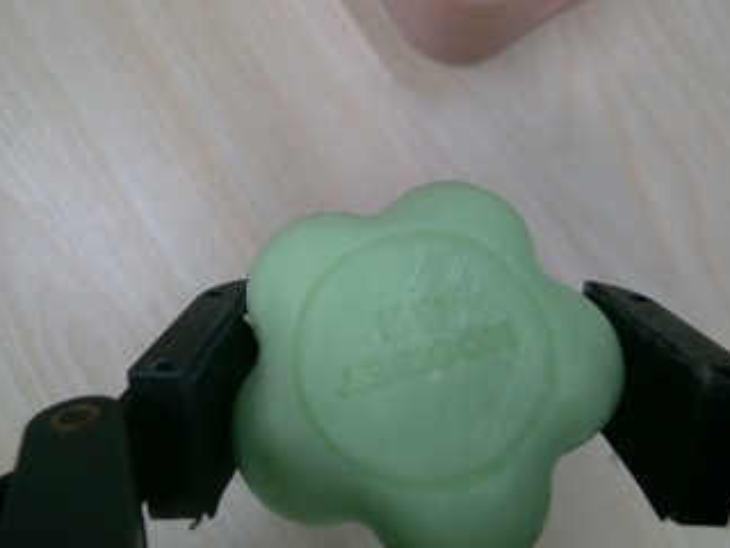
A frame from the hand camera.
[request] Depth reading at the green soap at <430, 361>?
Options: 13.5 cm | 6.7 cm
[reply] 6.7 cm
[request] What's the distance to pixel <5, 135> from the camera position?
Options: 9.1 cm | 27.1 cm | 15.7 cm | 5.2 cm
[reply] 15.7 cm
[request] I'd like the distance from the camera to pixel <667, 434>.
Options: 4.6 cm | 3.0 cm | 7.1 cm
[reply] 7.1 cm
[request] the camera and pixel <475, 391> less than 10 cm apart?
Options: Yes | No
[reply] Yes
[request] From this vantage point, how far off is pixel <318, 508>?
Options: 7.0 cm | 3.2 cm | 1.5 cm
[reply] 7.0 cm
